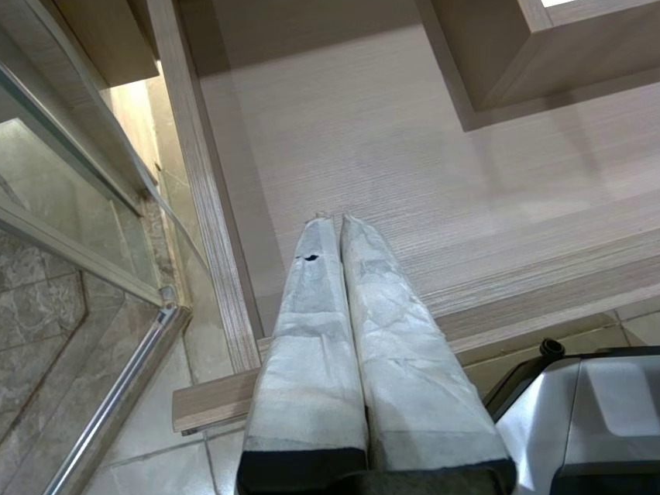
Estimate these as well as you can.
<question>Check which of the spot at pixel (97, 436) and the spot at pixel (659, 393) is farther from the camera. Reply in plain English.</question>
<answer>Comparing the spot at pixel (97, 436) with the spot at pixel (659, 393), the object at greater depth is the spot at pixel (97, 436).</answer>
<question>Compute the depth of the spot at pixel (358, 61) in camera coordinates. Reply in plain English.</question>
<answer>The range from the camera to the spot at pixel (358, 61) is 476 mm.</answer>
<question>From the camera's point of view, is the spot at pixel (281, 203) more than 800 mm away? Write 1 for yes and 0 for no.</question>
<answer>0</answer>
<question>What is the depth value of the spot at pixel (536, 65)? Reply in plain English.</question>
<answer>The depth of the spot at pixel (536, 65) is 418 mm.</answer>
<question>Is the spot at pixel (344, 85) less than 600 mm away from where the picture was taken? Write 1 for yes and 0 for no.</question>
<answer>1</answer>
